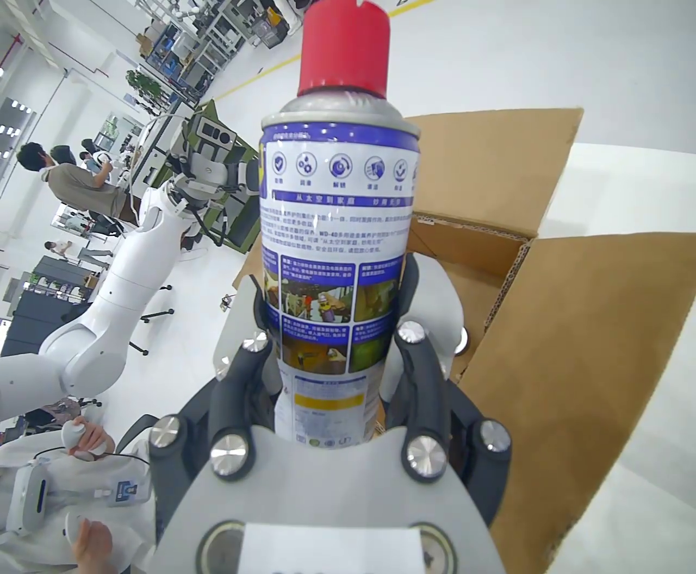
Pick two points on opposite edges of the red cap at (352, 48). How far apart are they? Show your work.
Physical span ≈ 3.0 cm
Edge pixels: (302, 46), (388, 50)
Apparent span = √((388 − 302)² + (50 − 46)²) = 86 px
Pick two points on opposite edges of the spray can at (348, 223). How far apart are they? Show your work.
Physical span ≈ 5.6 cm
Edge pixels: (261, 222), (409, 225)
Apparent span = √((409 − 261)² + (225 − 222)²) = 148 px
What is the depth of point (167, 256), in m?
0.446
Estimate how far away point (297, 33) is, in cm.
355.7
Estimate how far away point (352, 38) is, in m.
0.079
